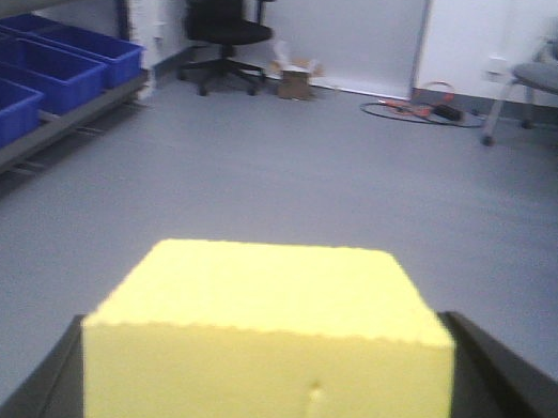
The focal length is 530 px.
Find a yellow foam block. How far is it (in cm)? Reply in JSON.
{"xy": [266, 364], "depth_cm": 7.7}
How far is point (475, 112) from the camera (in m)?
3.487
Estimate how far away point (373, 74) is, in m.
3.693
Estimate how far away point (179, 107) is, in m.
3.296
